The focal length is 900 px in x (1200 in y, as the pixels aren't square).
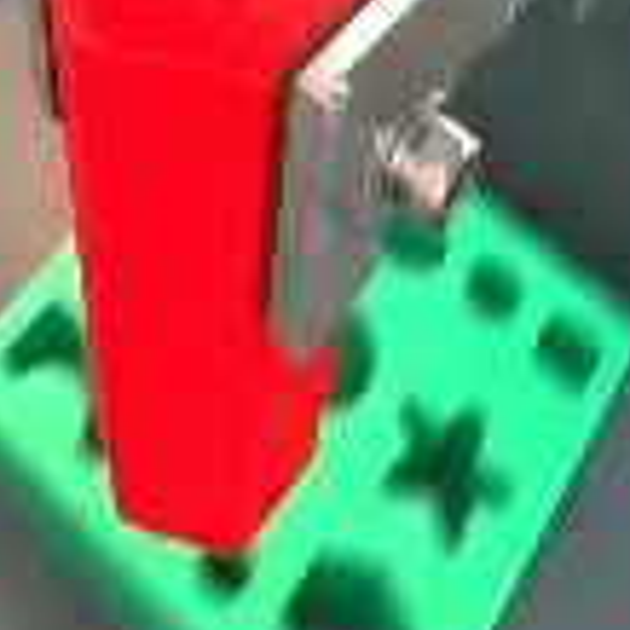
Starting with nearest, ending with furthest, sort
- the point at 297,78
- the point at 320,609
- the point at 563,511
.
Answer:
the point at 297,78
the point at 320,609
the point at 563,511

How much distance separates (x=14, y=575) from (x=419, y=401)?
0.635 feet

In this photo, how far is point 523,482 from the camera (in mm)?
408

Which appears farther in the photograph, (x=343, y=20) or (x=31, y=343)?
(x=31, y=343)

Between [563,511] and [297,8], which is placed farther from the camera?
[563,511]

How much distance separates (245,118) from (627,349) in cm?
37.2

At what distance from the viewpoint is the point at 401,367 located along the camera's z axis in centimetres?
42.4

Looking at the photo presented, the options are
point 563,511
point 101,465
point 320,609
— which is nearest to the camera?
point 101,465

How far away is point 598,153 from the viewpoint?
1.561 ft

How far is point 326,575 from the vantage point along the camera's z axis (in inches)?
15.30

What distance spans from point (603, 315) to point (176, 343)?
35.3cm

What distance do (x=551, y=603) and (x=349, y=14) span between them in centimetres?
36.6

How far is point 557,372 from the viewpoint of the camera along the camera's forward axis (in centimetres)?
47.1

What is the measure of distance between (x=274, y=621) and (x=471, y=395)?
0.124 metres

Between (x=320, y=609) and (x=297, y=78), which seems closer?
(x=297, y=78)

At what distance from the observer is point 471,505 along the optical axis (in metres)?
0.420

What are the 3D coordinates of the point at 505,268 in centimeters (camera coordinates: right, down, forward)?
(9.0, -1.7, 46.3)

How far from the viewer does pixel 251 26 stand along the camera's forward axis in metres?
0.114

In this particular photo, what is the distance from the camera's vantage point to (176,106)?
112 mm

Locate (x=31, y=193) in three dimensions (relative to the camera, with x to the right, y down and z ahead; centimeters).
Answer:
(-16.0, -5.2, 49.4)

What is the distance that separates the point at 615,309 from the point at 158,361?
0.400m

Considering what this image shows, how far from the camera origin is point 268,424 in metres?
0.159

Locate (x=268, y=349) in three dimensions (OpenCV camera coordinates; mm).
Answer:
(-8, 4, 142)
